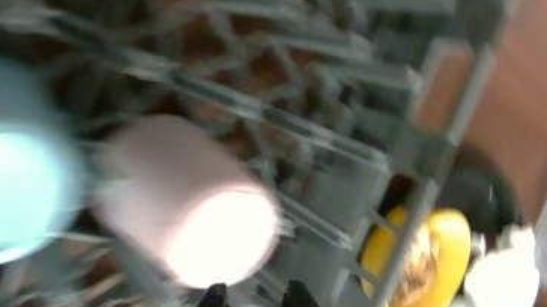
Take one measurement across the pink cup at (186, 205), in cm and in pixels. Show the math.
Actual size ≈ 10.8 cm
Opposite edges: (108, 140), (260, 267)
Size in the image = sqrt((260 - 108)^2 + (267 - 140)^2) = 198 px
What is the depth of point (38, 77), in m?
0.250
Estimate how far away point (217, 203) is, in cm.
21.8
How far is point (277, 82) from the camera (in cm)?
34.6
